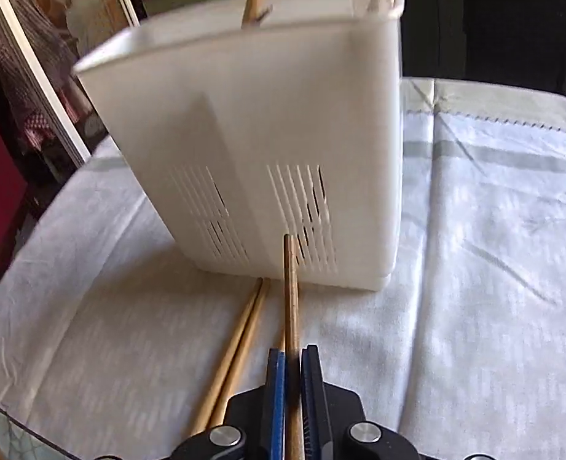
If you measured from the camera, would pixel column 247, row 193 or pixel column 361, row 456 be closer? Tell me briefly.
It looks like pixel column 361, row 456 is nearer.
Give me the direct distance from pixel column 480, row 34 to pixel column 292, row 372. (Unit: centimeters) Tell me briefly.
About 147.0 centimeters apart.
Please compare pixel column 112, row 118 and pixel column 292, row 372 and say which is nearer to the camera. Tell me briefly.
Pixel column 292, row 372.
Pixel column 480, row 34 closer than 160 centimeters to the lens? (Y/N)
Y.
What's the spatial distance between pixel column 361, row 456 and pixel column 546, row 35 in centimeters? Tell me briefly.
approx 115.9 centimeters
